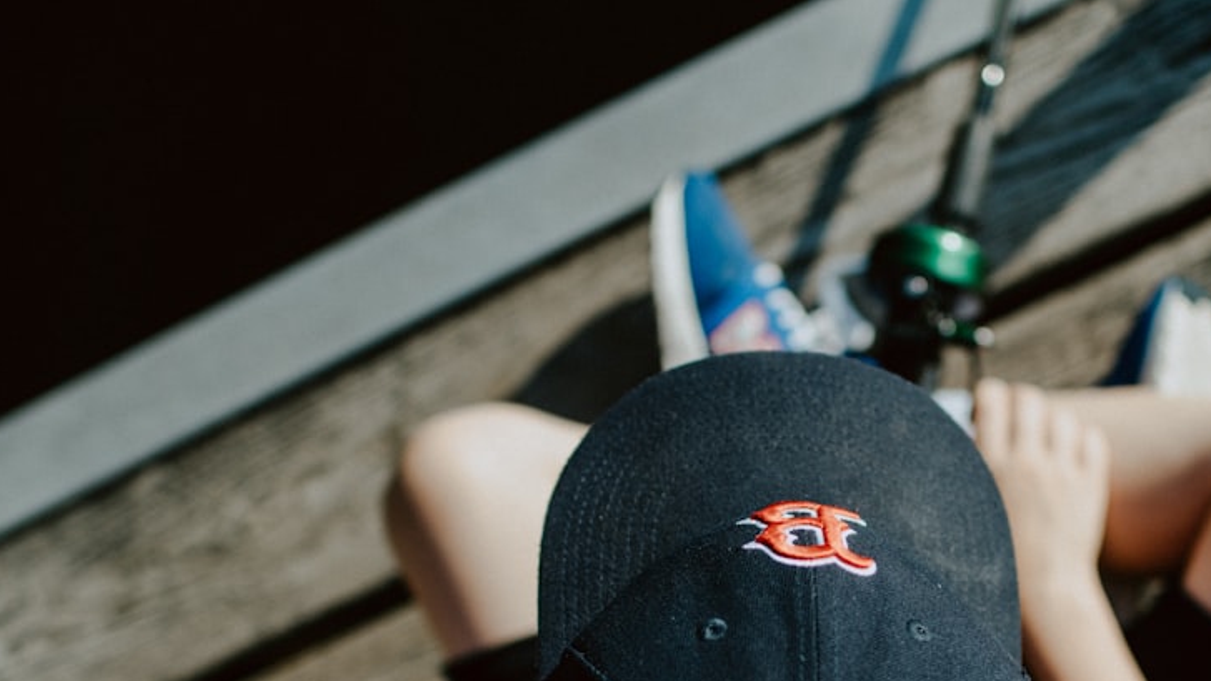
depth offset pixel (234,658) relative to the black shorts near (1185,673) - 14.4 cm
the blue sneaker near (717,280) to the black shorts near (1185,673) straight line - 32.6 cm
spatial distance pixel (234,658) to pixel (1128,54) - 61.1 cm
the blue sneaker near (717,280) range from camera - 83.3 cm
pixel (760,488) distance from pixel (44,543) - 53.7 cm
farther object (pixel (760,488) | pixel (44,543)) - pixel (44,543)
